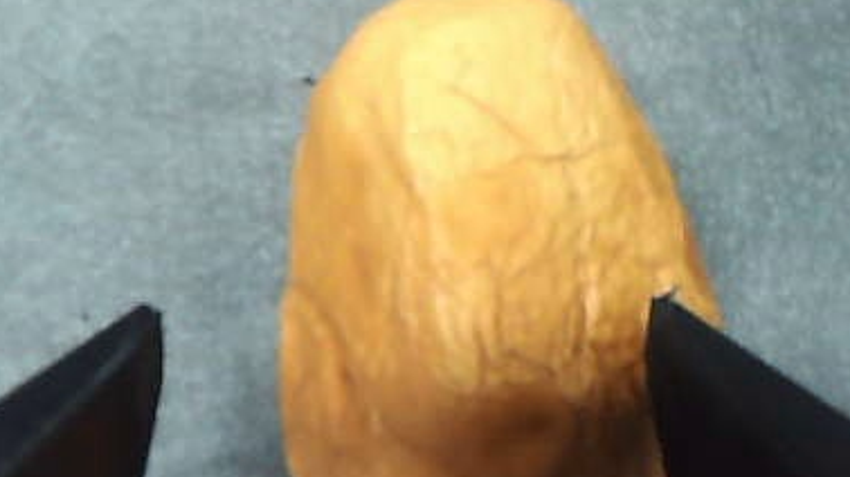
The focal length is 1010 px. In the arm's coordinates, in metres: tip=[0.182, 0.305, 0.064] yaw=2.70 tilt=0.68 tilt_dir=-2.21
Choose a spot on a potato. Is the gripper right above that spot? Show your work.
Potato: at (473, 235)
Where the gripper would land: (408, 337)
Offset right in the picture ~ 0.006 m
Offset up in the picture ~ 0.012 m
Picture right, in the arm's axes = (cos(yaw), sin(yaw)) = (cos(2.70), sin(2.70)) = (-0.904, 0.427)
Picture up, in the arm's axes = (-sin(yaw), cos(yaw)) = (-0.427, -0.904)
Move = offset right * picture right + offset up * picture up = 0.006 * (-0.904, 0.427) + 0.012 * (-0.427, -0.904) = (-0.011, -0.008) m
New position = tip + move = (0.182, 0.305) + (-0.011, -0.008) = (0.171, 0.297) m
Distance to move = sqrt((-0.011)**2 + (-0.008)**2) = 0.014 m
Lined up (within 0.02 m)? 0.014 < 0.02, so yes
